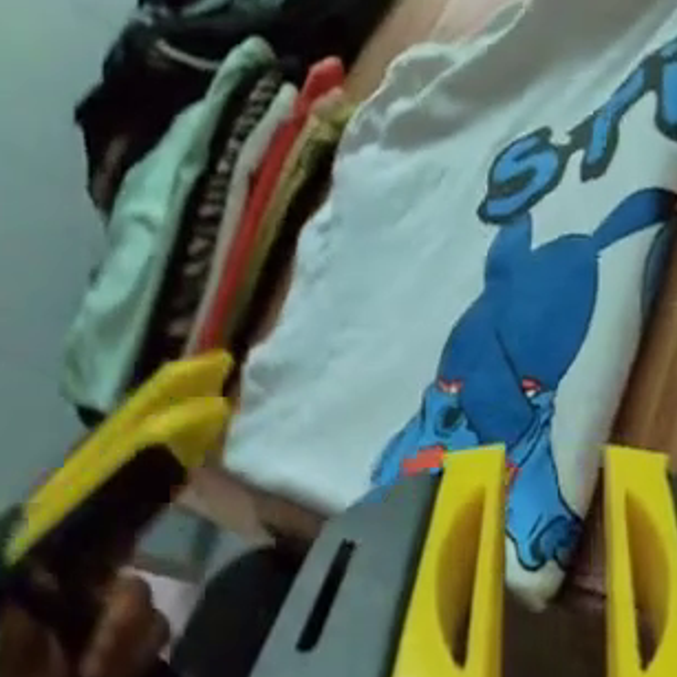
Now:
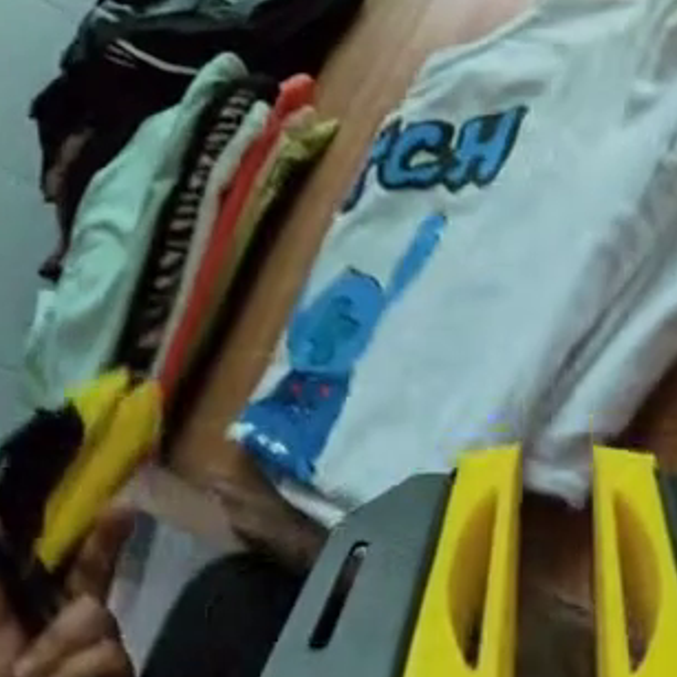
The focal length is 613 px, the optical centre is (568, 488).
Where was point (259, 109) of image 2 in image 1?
[286, 92]
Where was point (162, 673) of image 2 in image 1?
[184, 669]
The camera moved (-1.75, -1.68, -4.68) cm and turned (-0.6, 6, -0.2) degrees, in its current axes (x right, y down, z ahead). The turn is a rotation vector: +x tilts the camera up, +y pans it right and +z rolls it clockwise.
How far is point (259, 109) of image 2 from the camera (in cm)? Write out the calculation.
Match in image 1: (286, 92)
Lens distortion: too large to triangulate
Estimated depth ≈ 54.7 cm
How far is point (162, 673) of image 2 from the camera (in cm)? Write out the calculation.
Match in image 1: (184, 669)
Lens distortion: too large to triangulate
Estimated depth ≈ 42.4 cm
